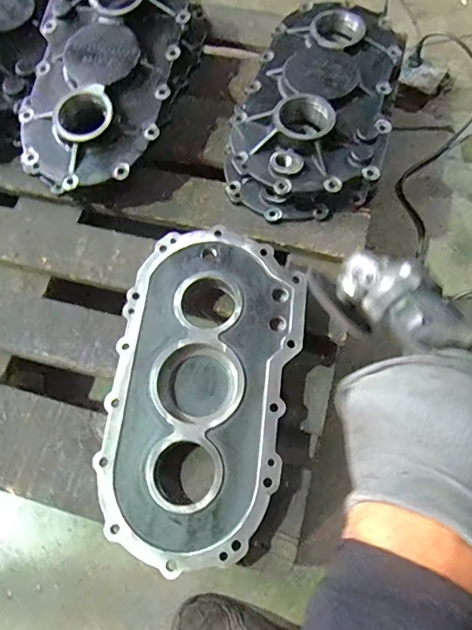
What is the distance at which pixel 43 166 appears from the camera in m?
0.675

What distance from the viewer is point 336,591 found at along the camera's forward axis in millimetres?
212

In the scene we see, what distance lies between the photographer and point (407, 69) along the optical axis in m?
0.921

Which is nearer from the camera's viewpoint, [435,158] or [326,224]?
[326,224]

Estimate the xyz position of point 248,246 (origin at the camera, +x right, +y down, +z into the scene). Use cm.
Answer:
(1.6, -9.3, 63.5)

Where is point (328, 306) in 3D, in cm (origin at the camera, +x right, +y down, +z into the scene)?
(9.4, -0.9, 48.0)

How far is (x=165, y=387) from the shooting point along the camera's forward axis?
0.598 metres

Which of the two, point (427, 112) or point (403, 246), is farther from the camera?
point (427, 112)

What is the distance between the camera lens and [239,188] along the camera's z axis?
711 millimetres

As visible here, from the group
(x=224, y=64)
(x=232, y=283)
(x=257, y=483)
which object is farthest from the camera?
(x=224, y=64)

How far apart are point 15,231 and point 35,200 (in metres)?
0.064

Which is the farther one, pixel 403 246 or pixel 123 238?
pixel 403 246

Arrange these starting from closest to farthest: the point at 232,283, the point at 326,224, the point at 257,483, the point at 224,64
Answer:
the point at 257,483
the point at 232,283
the point at 326,224
the point at 224,64

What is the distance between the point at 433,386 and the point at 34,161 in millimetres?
633

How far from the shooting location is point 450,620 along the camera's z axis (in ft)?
0.640

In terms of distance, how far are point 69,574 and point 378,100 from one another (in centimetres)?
83.1

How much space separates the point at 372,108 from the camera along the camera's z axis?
0.708 meters

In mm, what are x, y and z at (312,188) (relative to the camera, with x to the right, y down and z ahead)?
(106, -175, 653)

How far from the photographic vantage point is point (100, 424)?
60.5cm

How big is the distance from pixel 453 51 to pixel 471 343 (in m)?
0.847

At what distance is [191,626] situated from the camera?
1.916ft

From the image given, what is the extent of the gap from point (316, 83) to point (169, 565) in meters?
0.669

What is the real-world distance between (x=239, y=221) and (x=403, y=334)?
1.121ft
